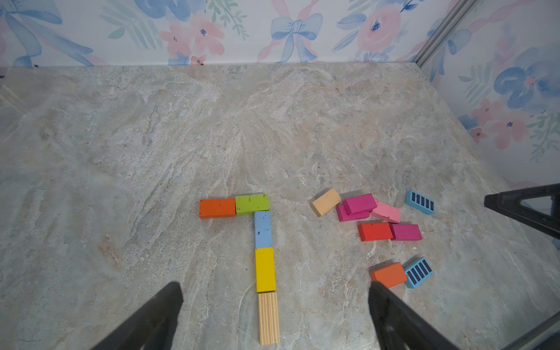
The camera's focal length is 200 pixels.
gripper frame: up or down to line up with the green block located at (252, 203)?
Down.
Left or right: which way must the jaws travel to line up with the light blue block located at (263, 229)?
Left.
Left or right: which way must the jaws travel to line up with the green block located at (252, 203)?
Left.
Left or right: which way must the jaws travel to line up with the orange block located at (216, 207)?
Left.
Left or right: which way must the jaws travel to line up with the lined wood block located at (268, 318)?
Left.
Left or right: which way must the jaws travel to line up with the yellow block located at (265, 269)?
Left.
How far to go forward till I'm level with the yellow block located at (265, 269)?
15.7 cm.
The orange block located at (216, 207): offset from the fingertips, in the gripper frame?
10.4 cm left / 11.1 cm down / 22.4 cm forward.
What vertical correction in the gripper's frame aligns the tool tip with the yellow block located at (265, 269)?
17.7 cm down.
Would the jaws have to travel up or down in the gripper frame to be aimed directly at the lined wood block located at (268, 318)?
Down.
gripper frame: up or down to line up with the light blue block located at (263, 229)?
Down.
